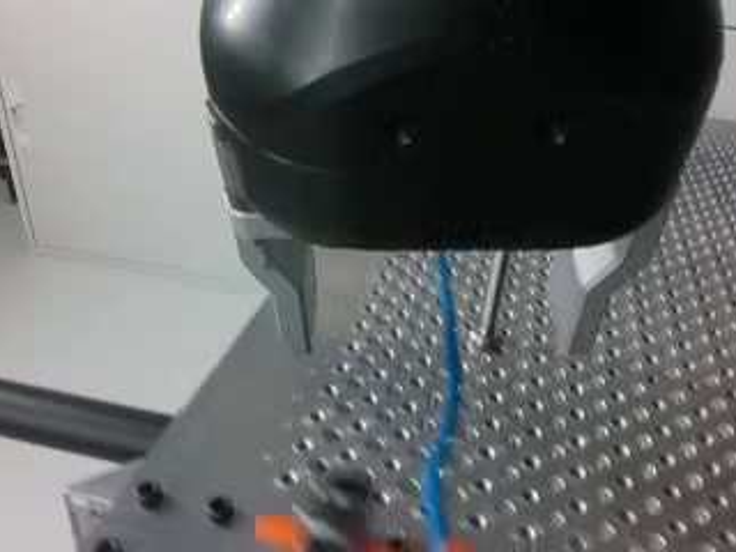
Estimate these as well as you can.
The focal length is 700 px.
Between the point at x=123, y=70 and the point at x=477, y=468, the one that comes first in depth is the point at x=477, y=468.
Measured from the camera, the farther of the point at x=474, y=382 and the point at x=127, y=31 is the point at x=127, y=31.
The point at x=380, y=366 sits 14.3 inches from the camera.
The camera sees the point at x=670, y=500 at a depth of 11.6 inches.
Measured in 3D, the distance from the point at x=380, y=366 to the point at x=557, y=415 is 3.6 inches.
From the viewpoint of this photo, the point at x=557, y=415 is 13.4 inches away.
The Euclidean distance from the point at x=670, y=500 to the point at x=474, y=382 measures 4.2 inches.
